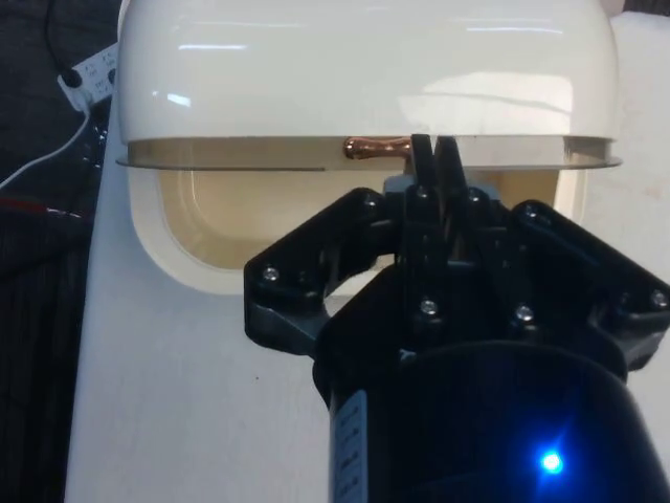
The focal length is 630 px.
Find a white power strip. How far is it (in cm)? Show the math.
Pixel: (94, 70)
Edges: (85, 60), (106, 97)
Size in pixels = √((106 − 85)² + (97 − 60)²) = 43 px
Physical size ≈ 8.5 cm
Depth = focal length × physical size / size in pixels = 630 × 8.5 / 43 = 124.5 cm
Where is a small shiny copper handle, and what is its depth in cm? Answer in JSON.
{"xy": [359, 147], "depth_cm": 35.7}
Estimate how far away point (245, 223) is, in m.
0.640
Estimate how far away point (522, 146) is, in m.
0.365
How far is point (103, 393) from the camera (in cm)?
67.6
